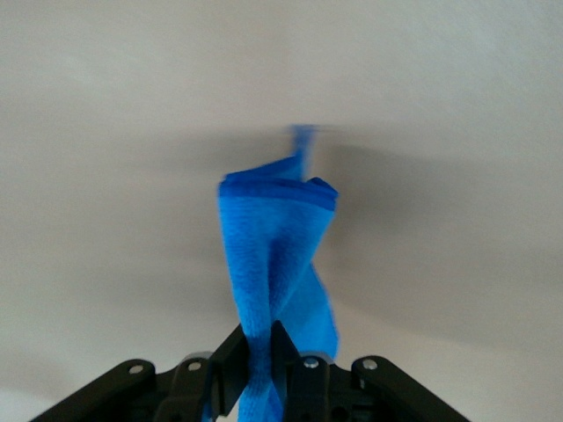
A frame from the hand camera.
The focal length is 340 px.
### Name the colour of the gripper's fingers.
Black

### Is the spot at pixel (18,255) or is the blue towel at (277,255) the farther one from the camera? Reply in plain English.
The more distant is the spot at pixel (18,255).

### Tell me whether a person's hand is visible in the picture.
No, there isn't one.

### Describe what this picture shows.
A black robotic gripper holds a bunched-up piece of blue fabric in front of a plain, pale surface with soft shadows.

